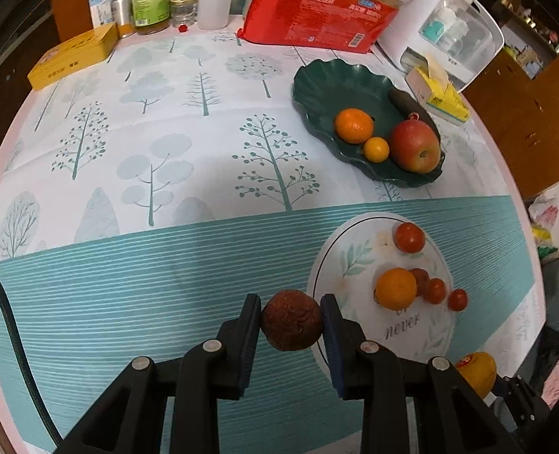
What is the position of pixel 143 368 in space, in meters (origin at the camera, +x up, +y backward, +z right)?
(-0.047, -0.061, -0.047)

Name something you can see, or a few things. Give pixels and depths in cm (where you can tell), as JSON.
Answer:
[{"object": "yellow tissue box", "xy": [437, 92], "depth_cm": 33.7}, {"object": "yellow tin", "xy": [73, 55]}, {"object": "white appliance", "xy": [455, 31]}, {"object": "white plate", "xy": [331, 258], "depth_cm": 22.0}, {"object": "brown wrinkled round fruit", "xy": [291, 321], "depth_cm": 10.4}, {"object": "red package", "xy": [315, 12]}]

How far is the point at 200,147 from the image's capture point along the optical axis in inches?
9.13

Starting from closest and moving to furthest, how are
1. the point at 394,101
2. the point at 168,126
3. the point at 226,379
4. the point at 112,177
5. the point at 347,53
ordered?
the point at 226,379 → the point at 112,177 → the point at 168,126 → the point at 394,101 → the point at 347,53

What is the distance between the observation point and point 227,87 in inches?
10.73

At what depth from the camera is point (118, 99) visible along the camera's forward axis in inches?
9.23

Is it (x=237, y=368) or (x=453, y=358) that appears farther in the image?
(x=453, y=358)

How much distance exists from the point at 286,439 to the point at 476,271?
1.101 feet

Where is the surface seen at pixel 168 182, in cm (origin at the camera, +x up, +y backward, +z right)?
(4.3, -21.1, -10.6)

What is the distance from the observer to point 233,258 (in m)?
0.20

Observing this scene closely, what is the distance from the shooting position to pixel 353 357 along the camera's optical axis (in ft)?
0.23

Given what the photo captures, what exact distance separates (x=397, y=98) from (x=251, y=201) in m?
0.30

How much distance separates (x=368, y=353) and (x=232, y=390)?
0.05 meters

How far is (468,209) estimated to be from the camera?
0.998ft

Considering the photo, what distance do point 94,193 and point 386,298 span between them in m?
0.30

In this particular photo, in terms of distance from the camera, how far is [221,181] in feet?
0.73

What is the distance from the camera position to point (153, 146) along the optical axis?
0.724ft

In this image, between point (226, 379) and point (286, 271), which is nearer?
point (226, 379)
